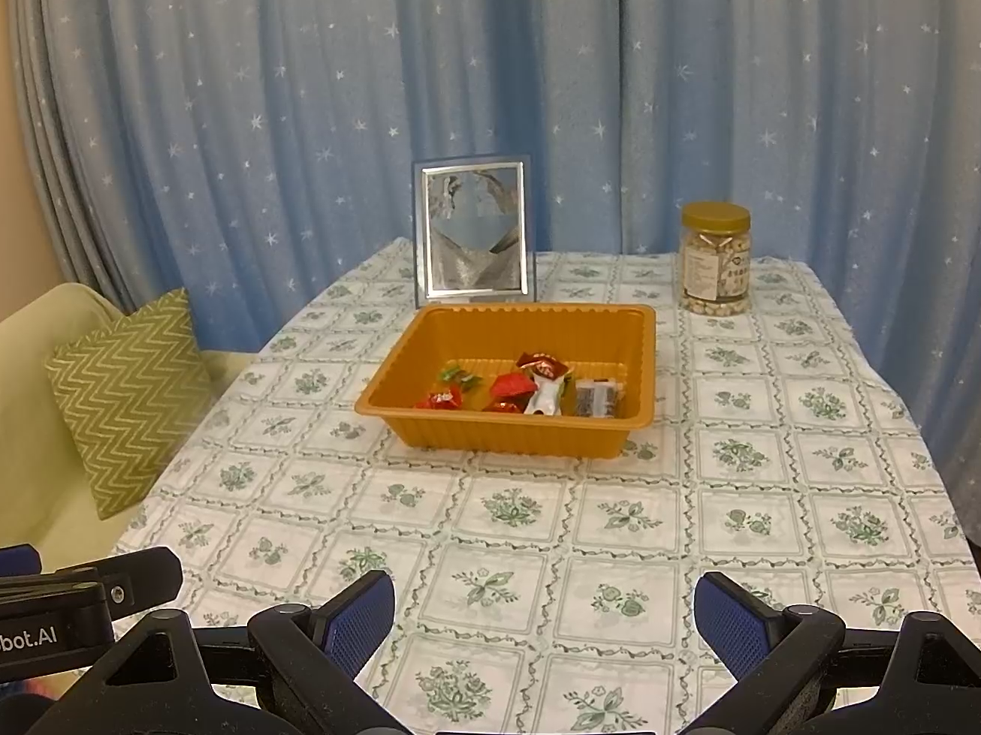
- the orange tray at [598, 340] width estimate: 27.4 centimetres
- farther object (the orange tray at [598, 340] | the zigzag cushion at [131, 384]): the zigzag cushion
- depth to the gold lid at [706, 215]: 67.2 centimetres
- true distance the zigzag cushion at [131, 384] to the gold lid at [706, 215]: 111.8 centimetres
